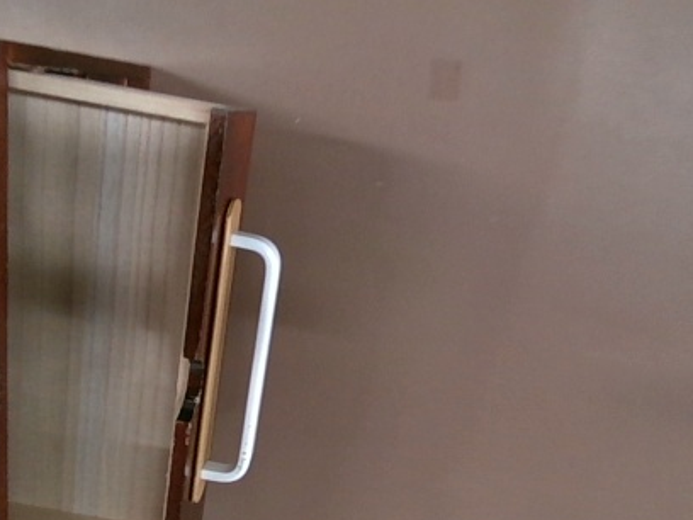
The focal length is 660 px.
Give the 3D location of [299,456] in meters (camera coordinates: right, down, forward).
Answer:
(-0.044, 0.183, 0.604)

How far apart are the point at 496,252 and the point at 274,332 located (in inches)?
8.00

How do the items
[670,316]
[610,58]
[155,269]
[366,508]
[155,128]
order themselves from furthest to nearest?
[366,508]
[670,316]
[610,58]
[155,269]
[155,128]

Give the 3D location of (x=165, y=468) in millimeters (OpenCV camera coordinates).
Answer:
(-127, 147, 456)

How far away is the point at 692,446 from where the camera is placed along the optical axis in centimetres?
57.0

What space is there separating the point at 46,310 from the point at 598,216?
419 millimetres

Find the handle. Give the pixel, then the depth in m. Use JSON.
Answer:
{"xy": [260, 357], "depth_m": 0.415}

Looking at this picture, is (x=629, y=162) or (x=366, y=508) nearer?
(x=629, y=162)

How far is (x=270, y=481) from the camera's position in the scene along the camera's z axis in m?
0.613

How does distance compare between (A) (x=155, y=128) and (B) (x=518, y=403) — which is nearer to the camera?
(A) (x=155, y=128)

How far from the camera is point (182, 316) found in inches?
16.93

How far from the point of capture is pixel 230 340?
584mm

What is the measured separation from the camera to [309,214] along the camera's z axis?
552mm

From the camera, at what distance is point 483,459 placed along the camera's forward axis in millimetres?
589

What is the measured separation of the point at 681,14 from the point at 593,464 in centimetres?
37.8

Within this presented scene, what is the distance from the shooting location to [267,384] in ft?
1.937

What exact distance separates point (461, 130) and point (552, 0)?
0.372 ft

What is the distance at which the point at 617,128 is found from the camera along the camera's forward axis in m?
0.516
